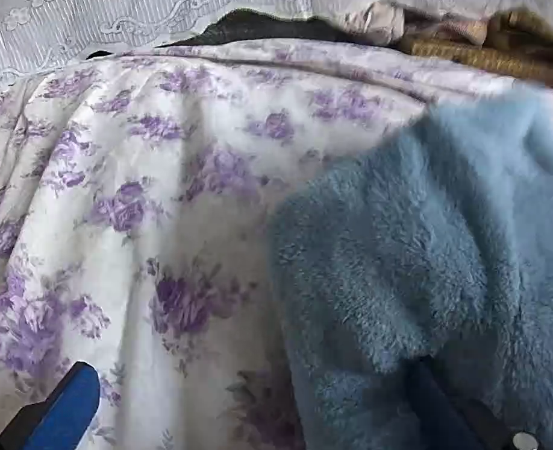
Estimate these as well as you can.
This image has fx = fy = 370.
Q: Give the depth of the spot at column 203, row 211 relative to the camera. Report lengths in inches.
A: 8.0 inches
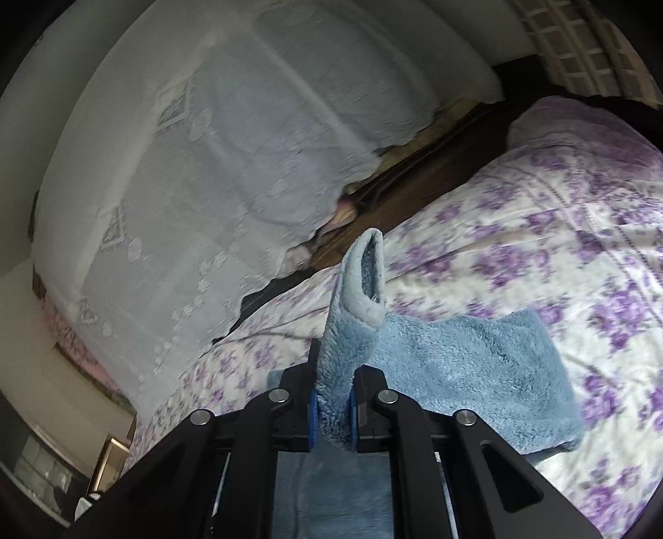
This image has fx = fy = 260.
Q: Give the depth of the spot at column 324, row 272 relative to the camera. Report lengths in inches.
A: 21.4 inches
